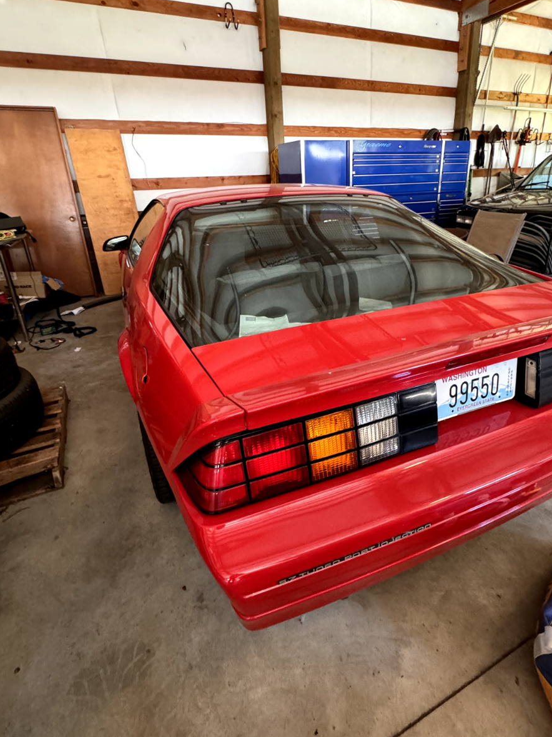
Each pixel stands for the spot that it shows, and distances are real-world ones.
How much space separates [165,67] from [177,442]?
20.0ft

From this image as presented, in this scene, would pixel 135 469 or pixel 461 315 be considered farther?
pixel 135 469

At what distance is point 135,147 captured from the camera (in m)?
5.48

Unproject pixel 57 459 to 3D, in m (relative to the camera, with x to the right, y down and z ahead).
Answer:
(-1.04, 0.43, 2.09)

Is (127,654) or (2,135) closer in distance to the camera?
(127,654)

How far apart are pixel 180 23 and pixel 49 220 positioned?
3.12 metres

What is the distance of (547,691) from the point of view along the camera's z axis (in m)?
1.09

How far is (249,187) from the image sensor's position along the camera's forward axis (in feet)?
6.04

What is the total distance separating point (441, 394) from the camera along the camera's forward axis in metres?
1.05

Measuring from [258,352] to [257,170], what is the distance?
19.6 ft

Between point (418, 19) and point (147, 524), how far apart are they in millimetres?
8599

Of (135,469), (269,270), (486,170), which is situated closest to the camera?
(269,270)

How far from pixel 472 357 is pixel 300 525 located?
23.1 inches

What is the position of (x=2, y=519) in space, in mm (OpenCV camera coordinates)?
(-1193, 650, 1960)

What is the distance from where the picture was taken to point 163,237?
63.6 inches

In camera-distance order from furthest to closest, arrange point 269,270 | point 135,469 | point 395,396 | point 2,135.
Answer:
point 2,135
point 135,469
point 269,270
point 395,396

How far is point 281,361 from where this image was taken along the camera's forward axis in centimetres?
102

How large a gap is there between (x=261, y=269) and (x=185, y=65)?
5.54 meters

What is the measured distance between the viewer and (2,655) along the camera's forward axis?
141 centimetres

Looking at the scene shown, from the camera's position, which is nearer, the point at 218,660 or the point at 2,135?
the point at 218,660

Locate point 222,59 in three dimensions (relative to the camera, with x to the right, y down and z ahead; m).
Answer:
(-0.74, -4.38, 5.49)

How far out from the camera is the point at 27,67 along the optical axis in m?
4.79

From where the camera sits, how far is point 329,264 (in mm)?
1502
